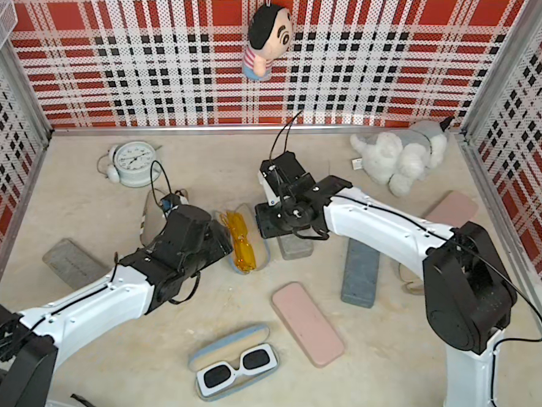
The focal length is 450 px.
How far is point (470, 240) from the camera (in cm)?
52.2
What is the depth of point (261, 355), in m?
0.836
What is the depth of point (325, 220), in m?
0.668
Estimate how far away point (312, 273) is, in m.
0.979
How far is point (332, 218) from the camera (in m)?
0.654
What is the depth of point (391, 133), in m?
1.081
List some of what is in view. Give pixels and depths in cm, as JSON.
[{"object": "pink open glasses case", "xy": [315, 334], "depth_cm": 85.8}, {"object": "white plush toy", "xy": [386, 159], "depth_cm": 105.2}]
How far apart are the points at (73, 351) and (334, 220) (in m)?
0.381
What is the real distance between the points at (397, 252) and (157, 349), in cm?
52.2
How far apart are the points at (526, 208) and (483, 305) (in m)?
0.654
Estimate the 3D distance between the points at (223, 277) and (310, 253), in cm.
19.8
